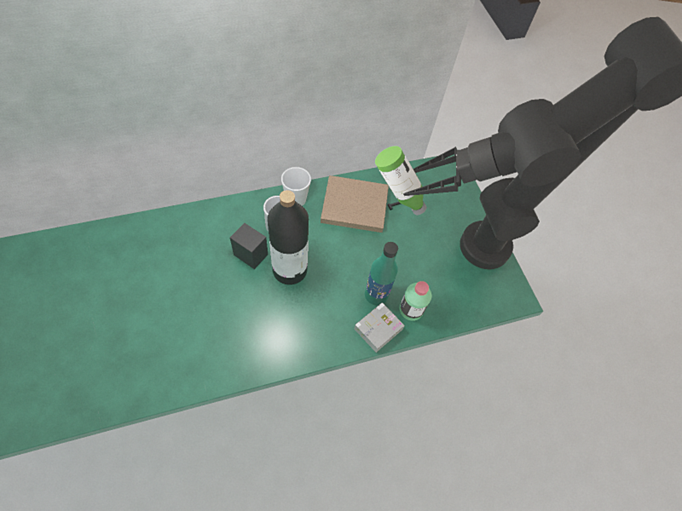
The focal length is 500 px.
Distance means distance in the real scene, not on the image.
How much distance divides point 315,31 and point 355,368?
1.277m

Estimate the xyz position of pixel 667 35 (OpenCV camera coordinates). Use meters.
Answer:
(0.526, -0.356, 0.808)

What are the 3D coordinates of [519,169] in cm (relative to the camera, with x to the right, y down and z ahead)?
(30.6, -14.8, 85.9)

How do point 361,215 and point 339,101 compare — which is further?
point 339,101

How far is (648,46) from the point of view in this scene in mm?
807

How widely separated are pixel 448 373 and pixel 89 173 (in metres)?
1.481

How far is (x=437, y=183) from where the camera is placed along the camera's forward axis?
0.946 metres

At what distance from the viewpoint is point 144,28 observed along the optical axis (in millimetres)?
1091

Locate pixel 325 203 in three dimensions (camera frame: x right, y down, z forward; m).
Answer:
(-0.042, -0.139, 1.345)

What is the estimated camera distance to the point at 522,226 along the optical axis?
3.783 ft

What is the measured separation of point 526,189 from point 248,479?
138.2 cm

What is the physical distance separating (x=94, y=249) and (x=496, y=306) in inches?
40.09

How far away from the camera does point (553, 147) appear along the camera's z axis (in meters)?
0.813

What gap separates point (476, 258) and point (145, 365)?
0.838 meters

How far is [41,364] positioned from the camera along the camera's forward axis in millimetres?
1107

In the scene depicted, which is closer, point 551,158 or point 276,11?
point 551,158

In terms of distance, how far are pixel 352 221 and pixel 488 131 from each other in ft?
5.506

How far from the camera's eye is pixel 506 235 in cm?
117.5

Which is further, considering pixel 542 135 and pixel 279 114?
pixel 279 114

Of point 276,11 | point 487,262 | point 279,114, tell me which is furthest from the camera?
point 279,114

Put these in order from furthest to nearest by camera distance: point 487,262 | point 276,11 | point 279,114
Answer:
1. point 279,114
2. point 487,262
3. point 276,11

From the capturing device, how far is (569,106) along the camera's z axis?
83.9 centimetres

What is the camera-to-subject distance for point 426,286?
1.129 m
